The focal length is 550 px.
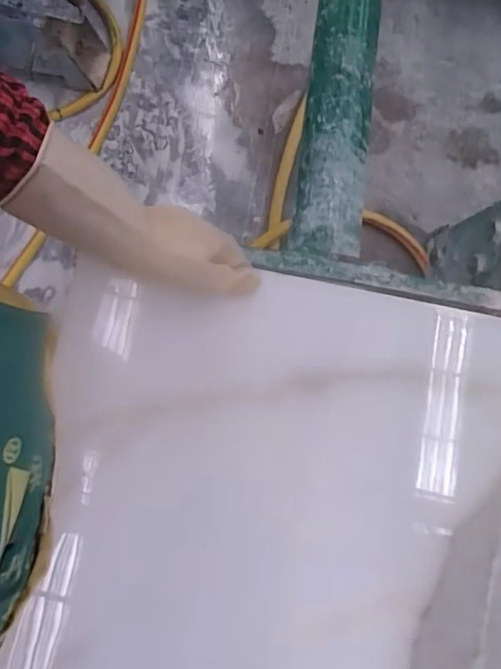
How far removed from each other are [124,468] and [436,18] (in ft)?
4.721

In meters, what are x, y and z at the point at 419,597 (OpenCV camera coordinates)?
(0.133, 0.204, 0.532)

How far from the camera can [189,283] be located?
19.04 inches

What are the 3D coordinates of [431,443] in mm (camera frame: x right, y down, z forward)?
(153, 85, 537)

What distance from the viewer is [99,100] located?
1261 mm

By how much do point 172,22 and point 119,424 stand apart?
47.04 inches

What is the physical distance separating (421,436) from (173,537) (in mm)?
232

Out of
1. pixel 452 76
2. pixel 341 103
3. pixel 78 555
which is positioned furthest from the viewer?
pixel 452 76

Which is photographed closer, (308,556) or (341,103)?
(308,556)

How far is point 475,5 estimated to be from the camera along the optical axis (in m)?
1.346

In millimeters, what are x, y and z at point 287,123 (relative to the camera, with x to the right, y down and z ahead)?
(90, -541, 1336)

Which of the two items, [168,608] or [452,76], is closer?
[168,608]

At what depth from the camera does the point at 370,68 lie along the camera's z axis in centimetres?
70.3

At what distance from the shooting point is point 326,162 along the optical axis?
26.40 inches

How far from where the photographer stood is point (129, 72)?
1291 millimetres

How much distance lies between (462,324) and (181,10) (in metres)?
1.192

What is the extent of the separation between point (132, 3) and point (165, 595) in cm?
138.0

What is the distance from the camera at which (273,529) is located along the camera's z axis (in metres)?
0.535

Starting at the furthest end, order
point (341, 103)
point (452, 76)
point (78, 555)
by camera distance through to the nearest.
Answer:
point (452, 76), point (341, 103), point (78, 555)

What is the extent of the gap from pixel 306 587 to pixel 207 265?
0.281 m

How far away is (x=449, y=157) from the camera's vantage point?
54.64 inches

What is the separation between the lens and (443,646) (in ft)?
1.742
